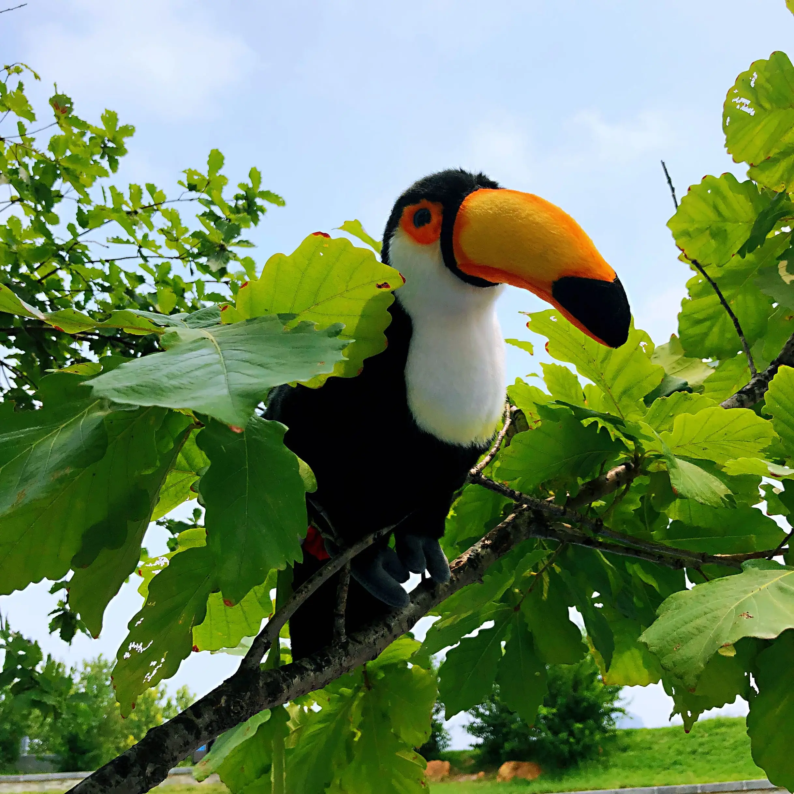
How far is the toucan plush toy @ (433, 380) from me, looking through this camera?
70.6 cm.
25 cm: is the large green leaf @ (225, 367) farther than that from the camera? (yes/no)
Yes.
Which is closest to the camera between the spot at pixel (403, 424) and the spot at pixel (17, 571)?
The spot at pixel (17, 571).
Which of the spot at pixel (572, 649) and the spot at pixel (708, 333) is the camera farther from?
The spot at pixel (708, 333).
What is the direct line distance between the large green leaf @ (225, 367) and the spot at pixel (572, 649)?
40.3 cm.
